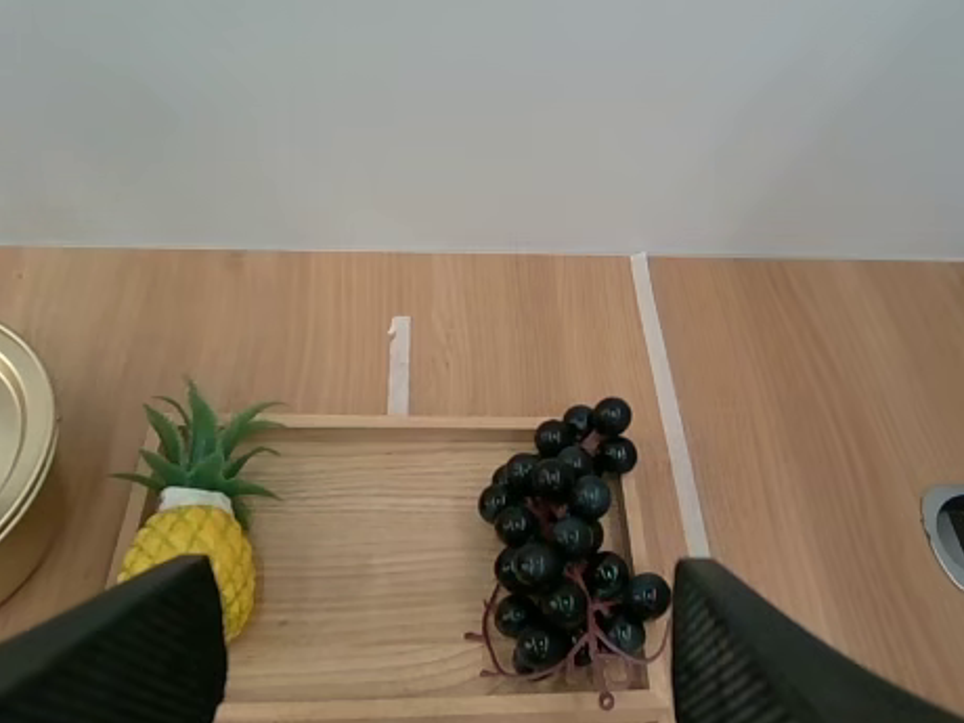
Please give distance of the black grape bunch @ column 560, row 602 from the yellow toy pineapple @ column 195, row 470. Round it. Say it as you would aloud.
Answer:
eighteen centimetres
